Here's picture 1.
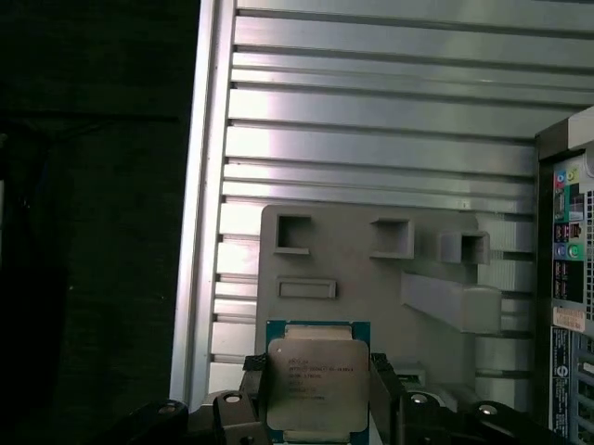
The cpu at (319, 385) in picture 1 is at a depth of 15.1 centimetres.
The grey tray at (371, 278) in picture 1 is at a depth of 36.4 centimetres.
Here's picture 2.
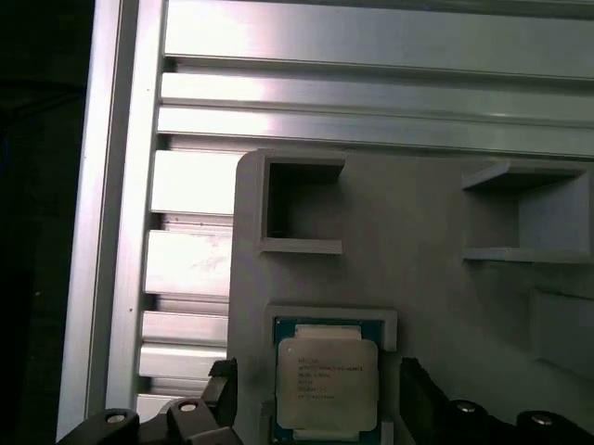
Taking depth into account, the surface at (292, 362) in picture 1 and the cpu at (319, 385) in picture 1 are 1.4 centimetres apart.
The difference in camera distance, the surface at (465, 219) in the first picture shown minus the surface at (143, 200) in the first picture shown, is -83.3 centimetres.
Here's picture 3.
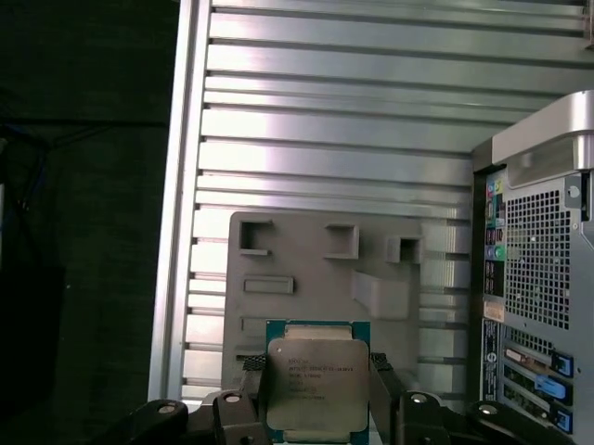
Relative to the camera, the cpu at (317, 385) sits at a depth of 15.2 centimetres.
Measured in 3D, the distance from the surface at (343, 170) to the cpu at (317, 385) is 31.1 centimetres.
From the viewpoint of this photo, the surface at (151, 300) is 123.3 centimetres away.
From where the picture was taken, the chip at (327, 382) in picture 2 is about 15.4 centimetres away.
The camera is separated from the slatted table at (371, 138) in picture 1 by 38.0 centimetres.
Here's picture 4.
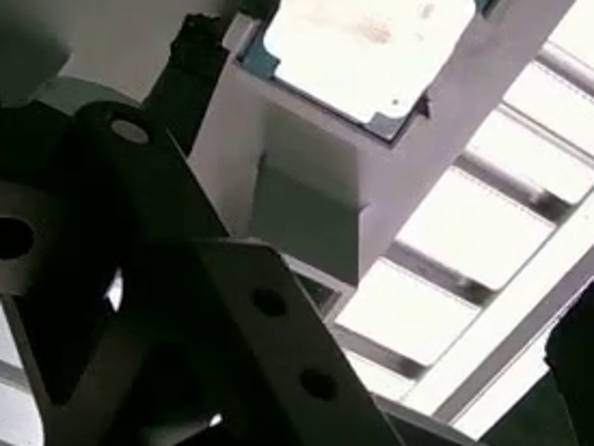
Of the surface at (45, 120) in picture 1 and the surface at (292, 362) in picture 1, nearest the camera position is the surface at (292, 362) in picture 1.
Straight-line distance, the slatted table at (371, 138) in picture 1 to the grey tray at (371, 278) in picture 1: 14.3 centimetres.
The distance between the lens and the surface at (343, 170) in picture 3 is 43.0 centimetres.
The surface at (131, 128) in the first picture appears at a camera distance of 121.8 centimetres.
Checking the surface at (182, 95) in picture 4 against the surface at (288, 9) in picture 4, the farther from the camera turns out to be the surface at (288, 9) in picture 4.
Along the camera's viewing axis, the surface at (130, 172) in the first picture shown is 120.9 centimetres out.
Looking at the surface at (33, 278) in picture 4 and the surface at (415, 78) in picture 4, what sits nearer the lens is the surface at (33, 278) in picture 4.
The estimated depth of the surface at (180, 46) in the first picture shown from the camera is 123.5 centimetres.
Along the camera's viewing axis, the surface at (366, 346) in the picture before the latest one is 15.3 centimetres out.
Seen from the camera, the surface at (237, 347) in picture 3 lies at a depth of 40.5 centimetres.
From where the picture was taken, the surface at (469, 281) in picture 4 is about 28.3 centimetres away.
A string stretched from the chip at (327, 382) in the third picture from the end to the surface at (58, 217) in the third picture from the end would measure 110.6 centimetres.
